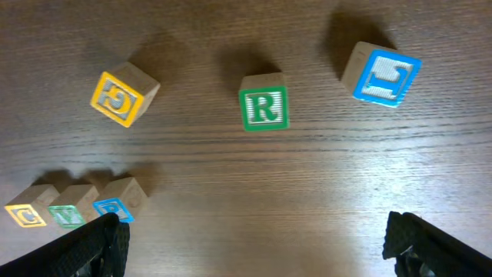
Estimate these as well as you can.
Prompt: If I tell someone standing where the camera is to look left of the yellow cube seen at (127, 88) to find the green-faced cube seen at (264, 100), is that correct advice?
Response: No

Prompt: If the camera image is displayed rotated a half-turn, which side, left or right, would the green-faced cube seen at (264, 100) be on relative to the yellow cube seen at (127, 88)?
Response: Left

